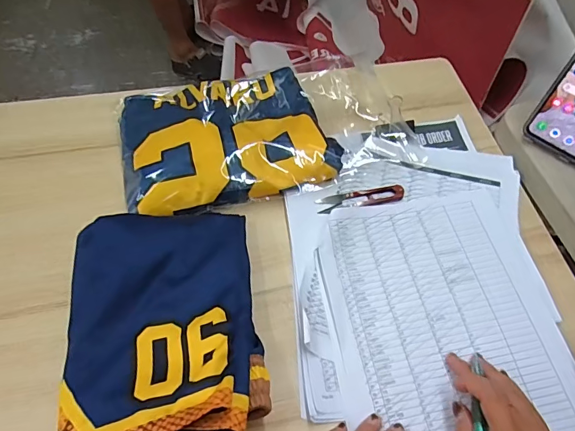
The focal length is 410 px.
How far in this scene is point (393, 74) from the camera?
0.602 metres

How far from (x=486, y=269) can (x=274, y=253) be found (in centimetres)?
22.7

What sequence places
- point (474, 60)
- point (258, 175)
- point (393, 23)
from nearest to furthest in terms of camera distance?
1. point (258, 175)
2. point (474, 60)
3. point (393, 23)

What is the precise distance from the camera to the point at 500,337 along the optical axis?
1.313 ft

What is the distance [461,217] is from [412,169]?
8.2cm

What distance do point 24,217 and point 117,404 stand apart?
0.889 feet

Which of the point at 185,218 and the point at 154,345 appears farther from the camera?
the point at 185,218

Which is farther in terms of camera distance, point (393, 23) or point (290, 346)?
point (393, 23)

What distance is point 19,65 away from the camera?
179.8 centimetres

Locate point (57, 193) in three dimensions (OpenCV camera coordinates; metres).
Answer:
(-0.280, -0.027, 0.502)

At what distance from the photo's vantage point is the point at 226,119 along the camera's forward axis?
1.636 feet

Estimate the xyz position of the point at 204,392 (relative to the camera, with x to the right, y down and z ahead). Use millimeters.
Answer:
(-65, 138, 322)

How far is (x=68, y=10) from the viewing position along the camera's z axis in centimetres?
207.0

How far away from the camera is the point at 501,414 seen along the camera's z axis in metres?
0.315

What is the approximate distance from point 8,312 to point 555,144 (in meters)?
0.627

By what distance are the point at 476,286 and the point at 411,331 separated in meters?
0.088

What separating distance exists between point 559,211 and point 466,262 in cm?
12.1

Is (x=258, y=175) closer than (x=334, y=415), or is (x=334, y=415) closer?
(x=334, y=415)

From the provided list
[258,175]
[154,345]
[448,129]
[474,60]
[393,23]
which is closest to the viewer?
[154,345]

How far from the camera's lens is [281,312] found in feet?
1.390

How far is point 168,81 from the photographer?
67.00 inches

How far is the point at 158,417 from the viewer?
12.32 inches

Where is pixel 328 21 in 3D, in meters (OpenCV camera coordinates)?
(0.182, -0.856, 1.816)
